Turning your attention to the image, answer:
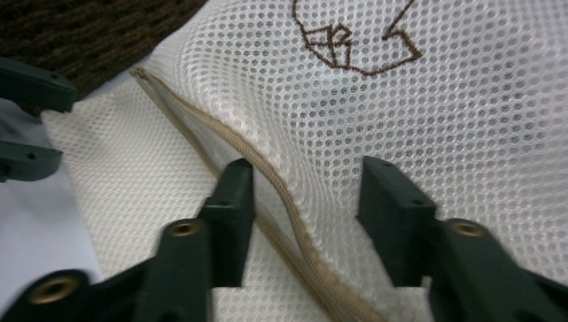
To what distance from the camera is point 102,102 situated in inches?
7.70

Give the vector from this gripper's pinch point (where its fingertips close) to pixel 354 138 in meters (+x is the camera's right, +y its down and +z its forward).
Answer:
(0.024, -0.017, 0.023)

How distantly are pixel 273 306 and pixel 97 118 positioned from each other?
170mm

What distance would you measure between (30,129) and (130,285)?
19.2cm

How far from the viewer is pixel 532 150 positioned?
113 millimetres

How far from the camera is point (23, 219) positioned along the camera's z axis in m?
0.160

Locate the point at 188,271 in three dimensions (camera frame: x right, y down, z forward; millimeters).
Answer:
(-18, 21, 56)

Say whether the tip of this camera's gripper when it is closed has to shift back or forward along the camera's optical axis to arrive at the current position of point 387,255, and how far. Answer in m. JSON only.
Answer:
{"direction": "back", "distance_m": 0.031}

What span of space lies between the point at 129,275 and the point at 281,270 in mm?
55

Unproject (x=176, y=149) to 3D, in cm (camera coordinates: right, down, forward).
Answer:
(-6.3, -0.6, 17.0)

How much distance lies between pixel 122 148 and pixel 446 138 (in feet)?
0.587

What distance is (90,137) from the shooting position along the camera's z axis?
0.602ft

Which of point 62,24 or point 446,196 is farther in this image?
point 62,24

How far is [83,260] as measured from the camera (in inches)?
5.90

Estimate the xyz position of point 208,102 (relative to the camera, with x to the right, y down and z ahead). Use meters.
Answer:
(-0.032, -0.025, 0.125)

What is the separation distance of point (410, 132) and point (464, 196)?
35 millimetres

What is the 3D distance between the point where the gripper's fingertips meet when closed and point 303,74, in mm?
59

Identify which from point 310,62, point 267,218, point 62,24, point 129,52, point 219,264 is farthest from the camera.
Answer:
point 129,52

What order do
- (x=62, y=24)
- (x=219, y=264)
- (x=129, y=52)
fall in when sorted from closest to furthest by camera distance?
1. (x=219, y=264)
2. (x=62, y=24)
3. (x=129, y=52)

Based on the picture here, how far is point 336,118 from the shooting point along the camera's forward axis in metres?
0.140

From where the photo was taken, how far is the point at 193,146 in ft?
0.548

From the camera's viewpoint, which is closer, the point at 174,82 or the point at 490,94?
the point at 490,94

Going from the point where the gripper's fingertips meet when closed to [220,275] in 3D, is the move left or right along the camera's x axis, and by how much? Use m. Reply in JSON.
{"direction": "left", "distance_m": 0.025}

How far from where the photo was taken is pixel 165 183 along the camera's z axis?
0.163 metres

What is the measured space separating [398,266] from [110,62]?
0.755 ft

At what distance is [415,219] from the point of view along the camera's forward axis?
0.242 feet
